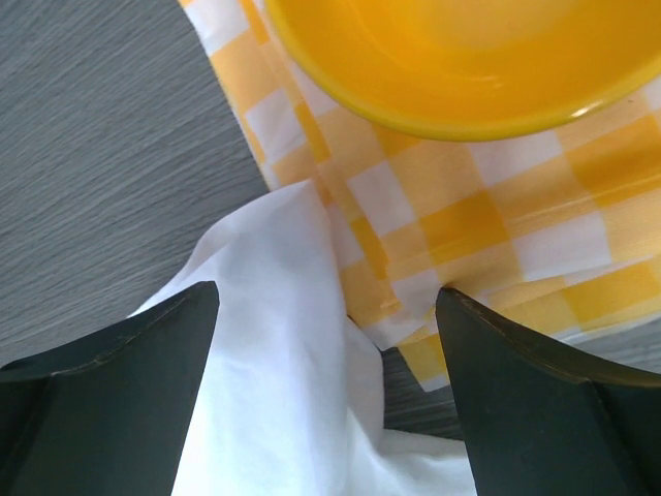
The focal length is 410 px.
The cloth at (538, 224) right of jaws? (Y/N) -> Y
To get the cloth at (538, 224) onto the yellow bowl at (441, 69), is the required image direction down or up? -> Up
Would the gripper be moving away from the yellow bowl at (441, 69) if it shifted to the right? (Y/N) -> N
